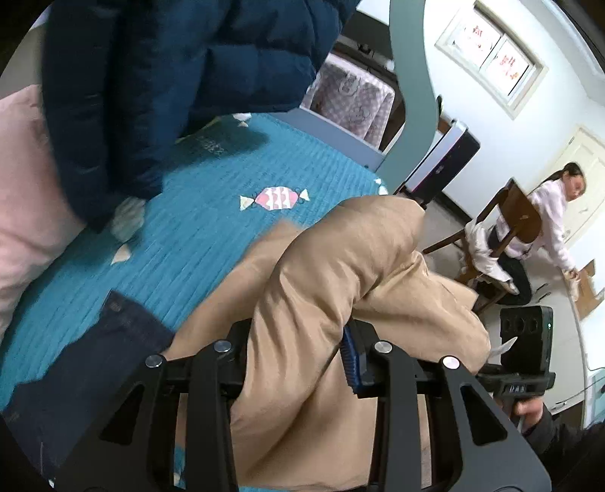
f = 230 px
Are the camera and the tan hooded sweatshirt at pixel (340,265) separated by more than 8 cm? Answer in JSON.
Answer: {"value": true}
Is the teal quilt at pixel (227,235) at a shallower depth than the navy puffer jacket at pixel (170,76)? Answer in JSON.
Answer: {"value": false}
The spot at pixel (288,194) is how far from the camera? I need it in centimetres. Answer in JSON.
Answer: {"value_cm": 53}
